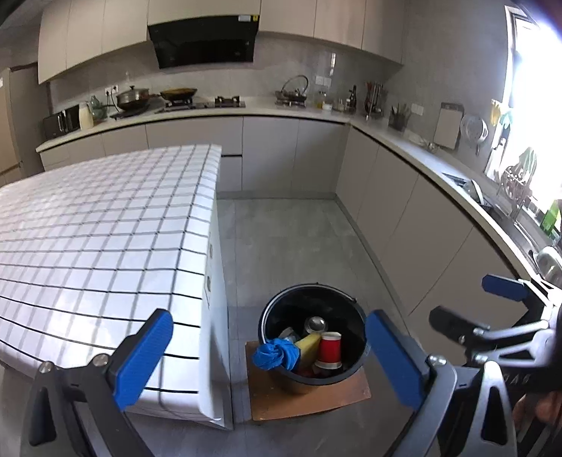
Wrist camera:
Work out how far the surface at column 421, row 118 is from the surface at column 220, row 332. approximately 206 cm
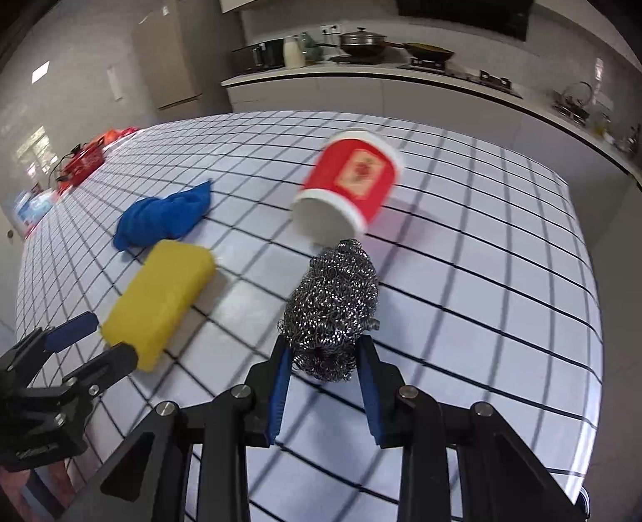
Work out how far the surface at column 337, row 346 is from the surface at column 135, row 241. approximately 23 cm
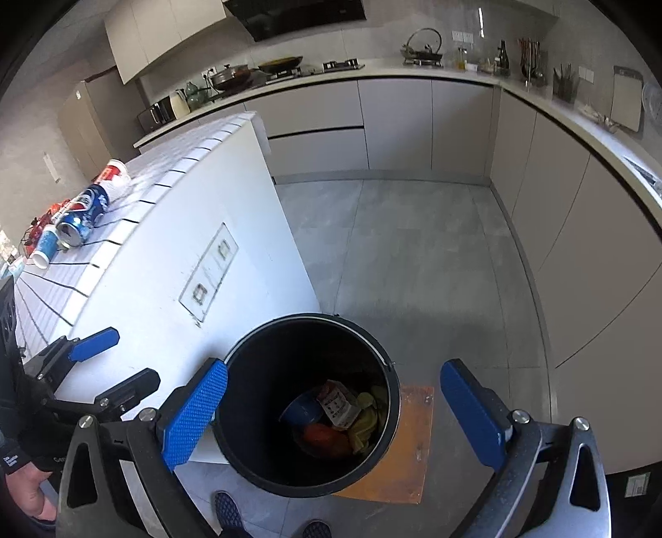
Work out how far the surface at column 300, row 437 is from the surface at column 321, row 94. approximately 165 cm
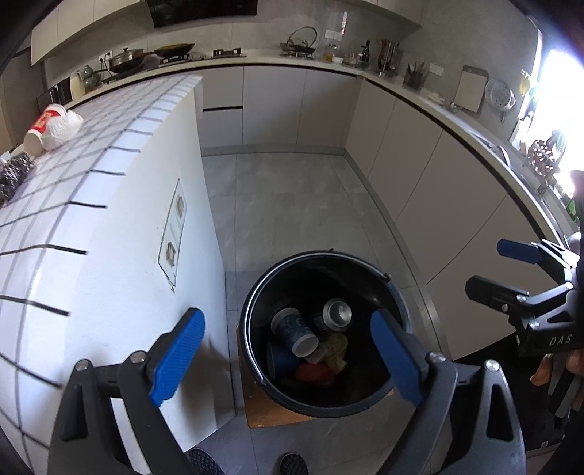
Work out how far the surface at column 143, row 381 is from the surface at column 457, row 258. approximately 109 cm
